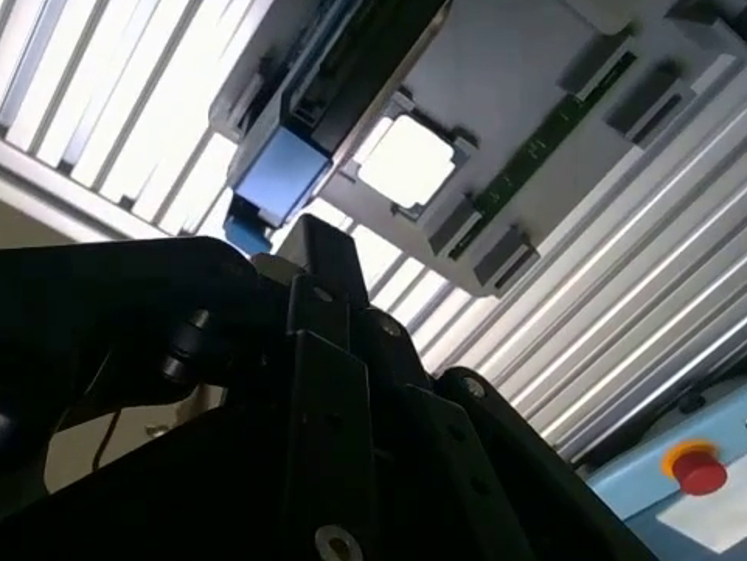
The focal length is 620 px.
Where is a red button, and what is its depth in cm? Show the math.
Location: (701, 474)
Opposite edges: (682, 490), (715, 457)
Size in the image = √((715 - 682)² + (490 - 457)²) = 47 px
Actual size ≈ 3.0 cm
Depth = focal length · actual size / size in the image = 620 · 3.0 / 47 = 39.6 cm
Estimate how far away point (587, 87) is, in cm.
30.2
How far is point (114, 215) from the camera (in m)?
0.370
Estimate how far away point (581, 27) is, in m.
0.310
